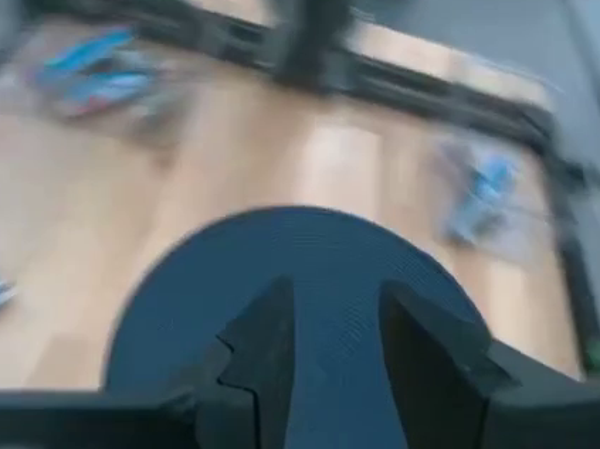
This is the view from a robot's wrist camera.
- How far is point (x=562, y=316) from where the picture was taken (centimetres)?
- 51.9 cm
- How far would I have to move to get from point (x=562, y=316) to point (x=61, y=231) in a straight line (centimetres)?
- 54.7 cm
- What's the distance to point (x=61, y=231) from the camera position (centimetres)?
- 44.2 cm
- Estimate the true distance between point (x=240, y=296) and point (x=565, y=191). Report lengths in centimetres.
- 45.1 cm
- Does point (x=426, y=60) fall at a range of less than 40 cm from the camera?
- No
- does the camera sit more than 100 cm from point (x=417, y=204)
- No
